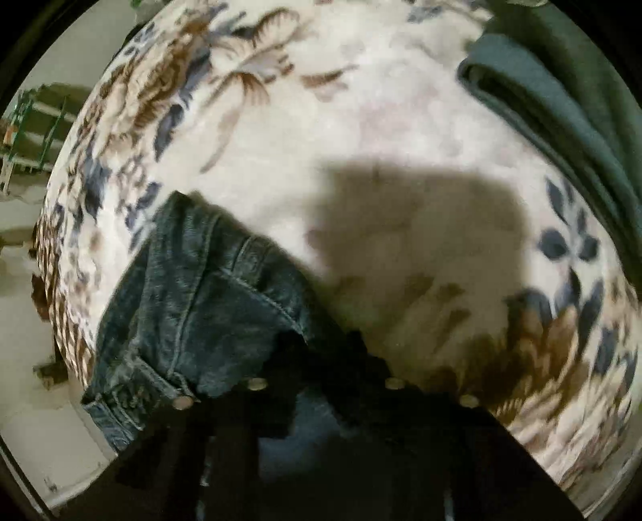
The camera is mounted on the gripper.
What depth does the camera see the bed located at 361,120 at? 10.8 centimetres
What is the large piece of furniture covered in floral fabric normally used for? It is normally used for sleeping or resting on.
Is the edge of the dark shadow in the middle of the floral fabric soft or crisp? Soft
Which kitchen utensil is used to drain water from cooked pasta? A colander
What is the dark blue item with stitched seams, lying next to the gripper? A pair of jeans
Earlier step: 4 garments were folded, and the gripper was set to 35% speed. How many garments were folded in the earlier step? 4 garments
